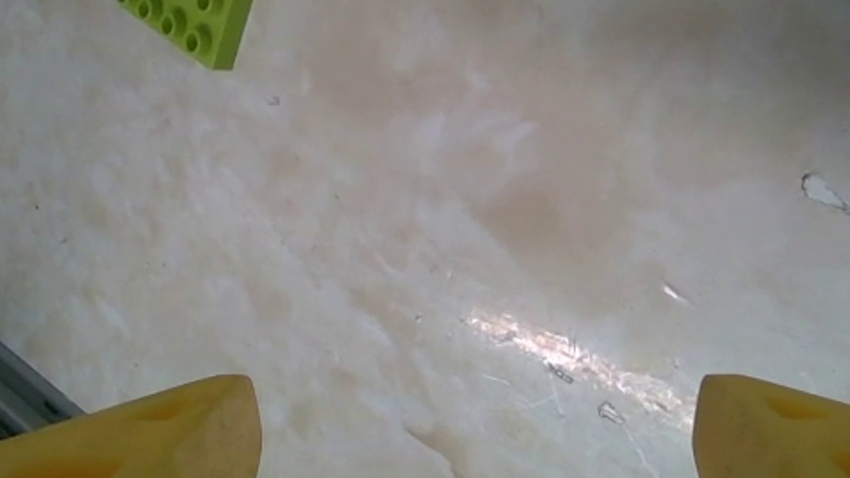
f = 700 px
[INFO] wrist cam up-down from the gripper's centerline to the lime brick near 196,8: 0.7 cm up.
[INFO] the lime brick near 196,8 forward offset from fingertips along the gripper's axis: 18.0 cm.
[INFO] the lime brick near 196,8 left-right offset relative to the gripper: 9.9 cm to the left.
